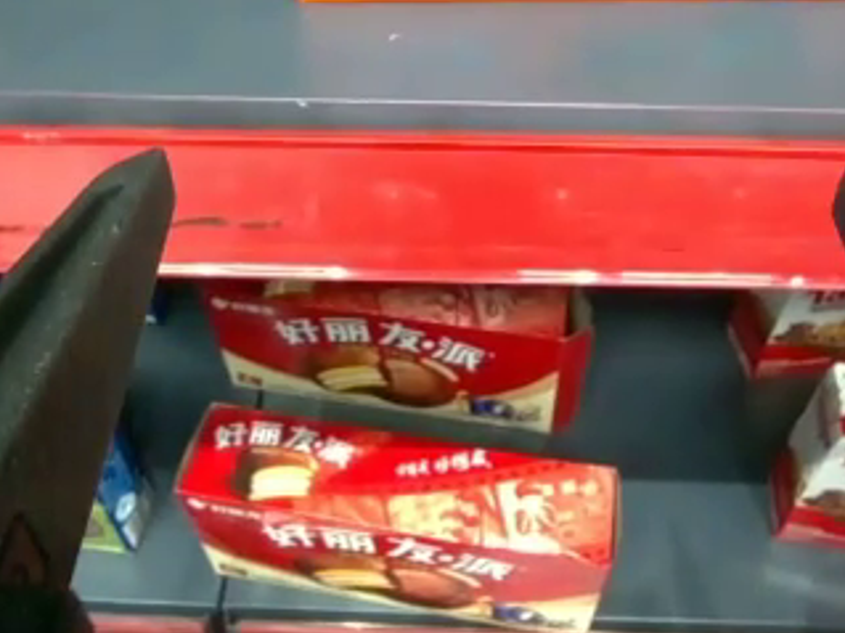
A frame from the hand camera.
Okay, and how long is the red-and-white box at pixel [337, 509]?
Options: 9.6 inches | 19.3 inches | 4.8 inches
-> 9.6 inches
